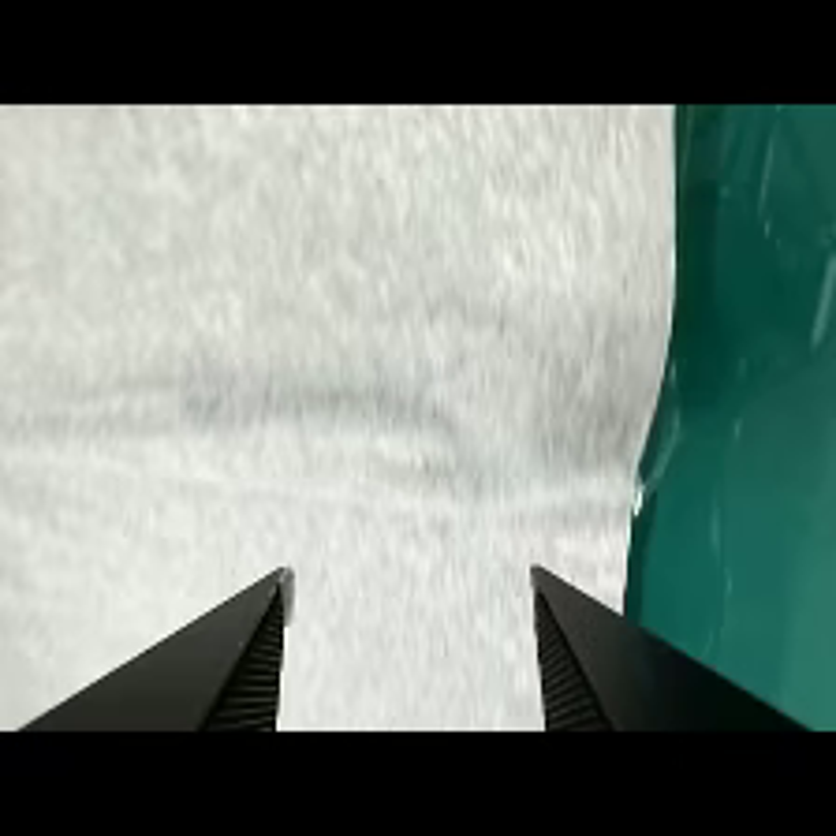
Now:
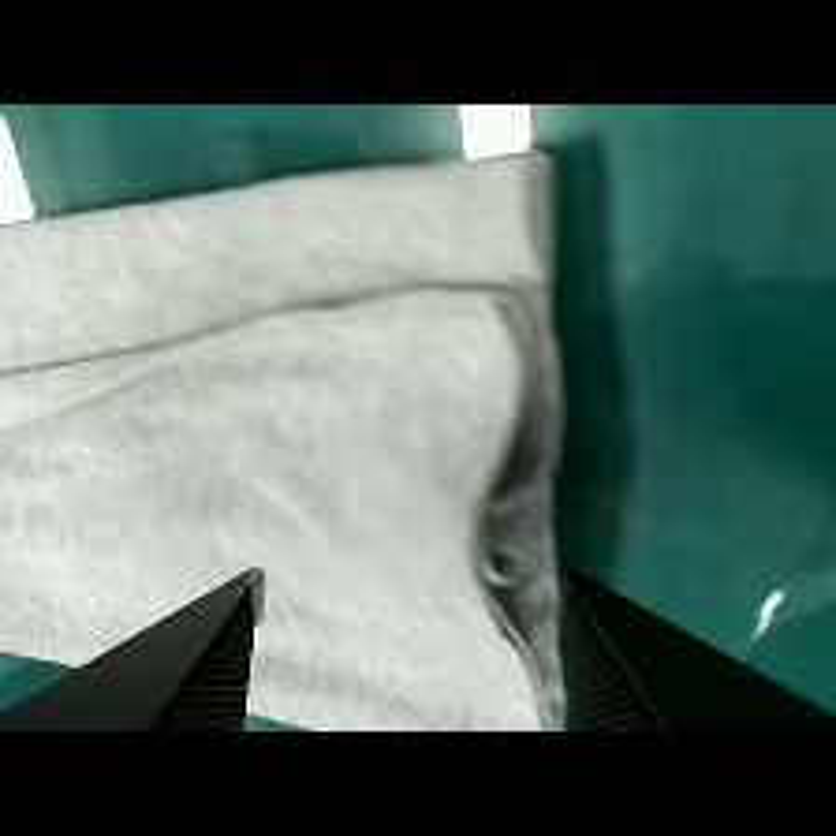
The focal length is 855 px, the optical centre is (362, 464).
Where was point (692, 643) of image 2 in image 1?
on the gripper
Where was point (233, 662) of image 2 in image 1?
on the gripper
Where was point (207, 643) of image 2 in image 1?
on the gripper
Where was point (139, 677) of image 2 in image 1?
on the gripper
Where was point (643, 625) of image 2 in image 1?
on the gripper
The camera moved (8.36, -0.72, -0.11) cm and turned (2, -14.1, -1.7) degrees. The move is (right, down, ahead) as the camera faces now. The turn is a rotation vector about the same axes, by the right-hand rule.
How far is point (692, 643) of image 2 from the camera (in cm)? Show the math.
Same point in image 1: it moves with the camera, so can't triangulate
Depth ≈ 12.7 cm
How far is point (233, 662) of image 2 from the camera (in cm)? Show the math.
Same point in image 1: it moves with the camera, so can't triangulate
Depth ≈ 14.9 cm
